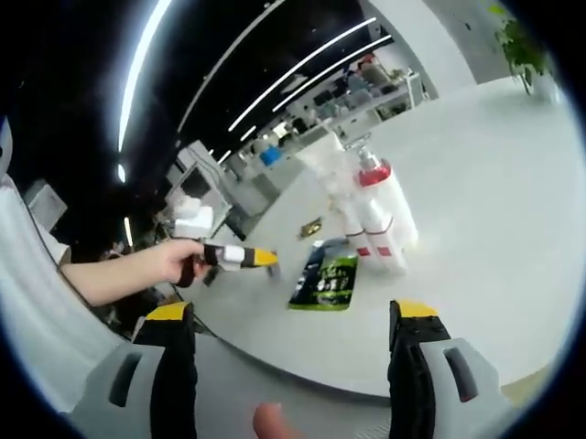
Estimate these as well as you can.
<question>I'd like the distance from the camera to the spot at <248, 242>.</question>
<answer>72.8 cm</answer>
<question>Given the spot at <164, 160> and the spot at <301, 280>, return the one closer to the camera.</question>
<answer>the spot at <301, 280></answer>
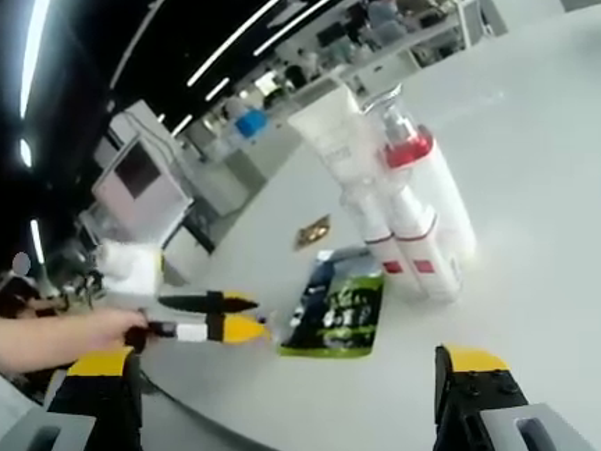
<question>I'd like the distance from the camera to the spot at <239, 429>.</question>
<answer>24.3 cm</answer>
<question>Given the spot at <224, 414> and the spot at <358, 155>, return the one closer to the camera.</question>
<answer>the spot at <358, 155></answer>
